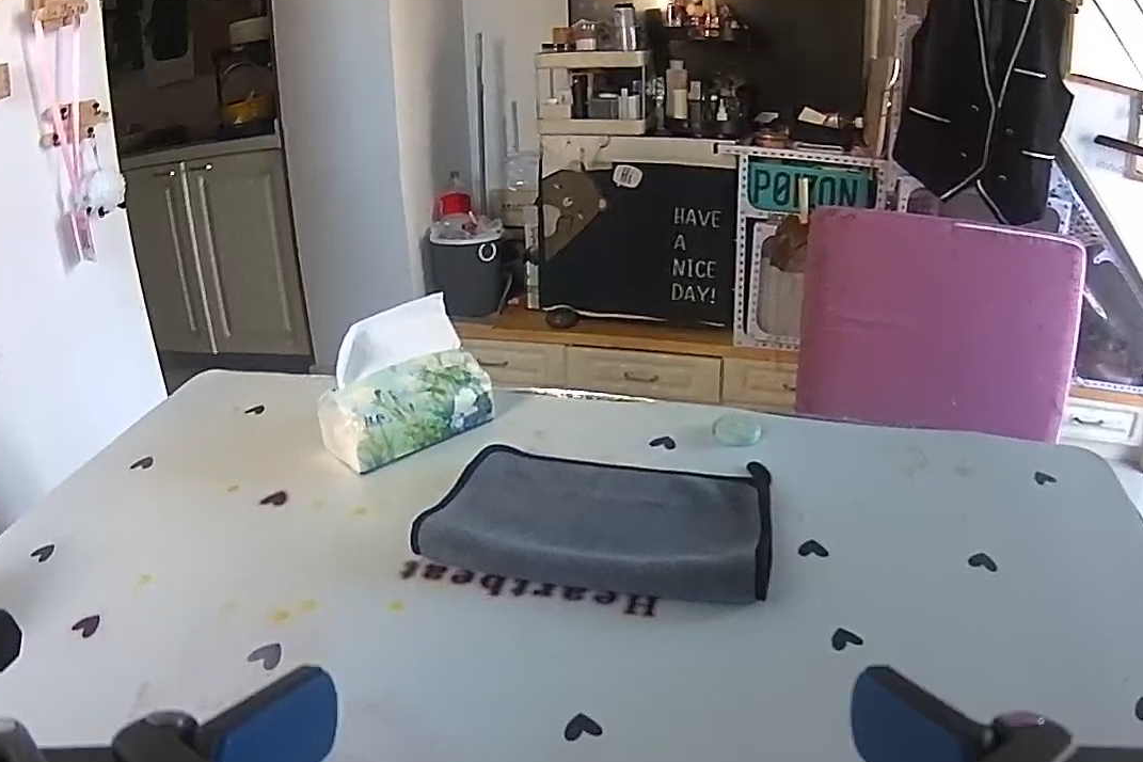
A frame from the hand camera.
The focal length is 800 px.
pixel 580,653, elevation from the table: 0.000 metres
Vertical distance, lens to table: 0.415 metres
